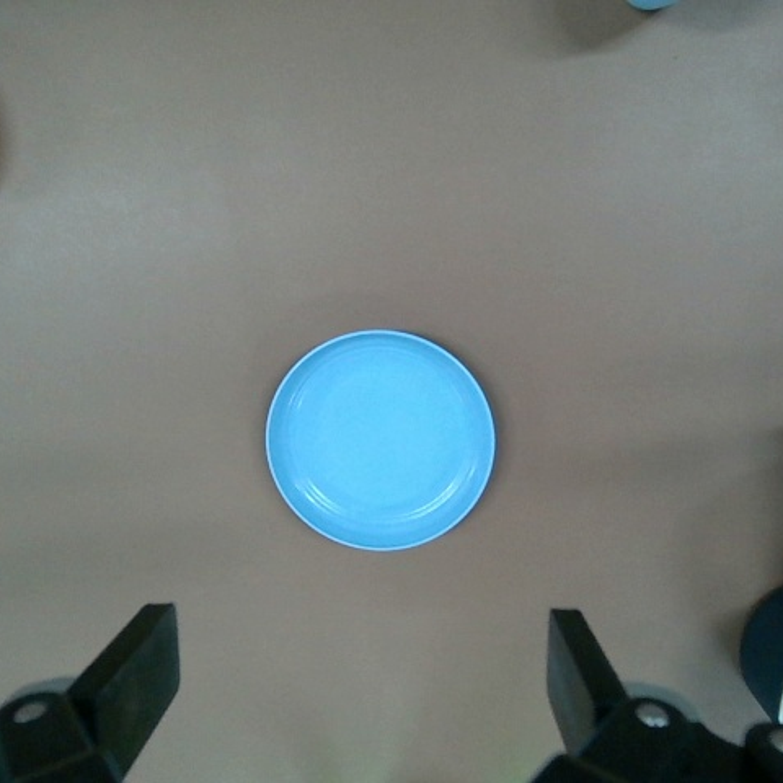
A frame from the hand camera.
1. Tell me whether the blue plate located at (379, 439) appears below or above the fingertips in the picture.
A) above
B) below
A)
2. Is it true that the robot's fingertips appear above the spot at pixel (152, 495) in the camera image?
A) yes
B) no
B)
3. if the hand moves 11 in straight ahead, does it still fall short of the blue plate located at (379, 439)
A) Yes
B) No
A)
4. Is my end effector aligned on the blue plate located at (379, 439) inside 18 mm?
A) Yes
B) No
B)
